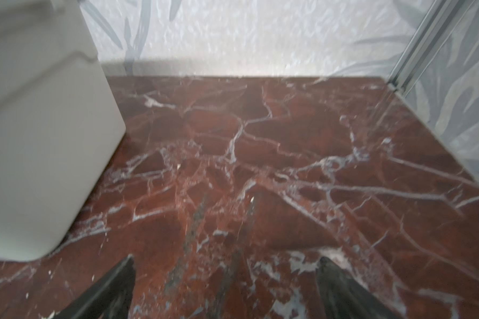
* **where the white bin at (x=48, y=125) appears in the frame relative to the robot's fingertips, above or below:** above
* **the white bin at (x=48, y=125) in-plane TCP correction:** 152 millimeters left, then 43 millimeters up
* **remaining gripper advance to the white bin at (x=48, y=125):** 96 millimeters
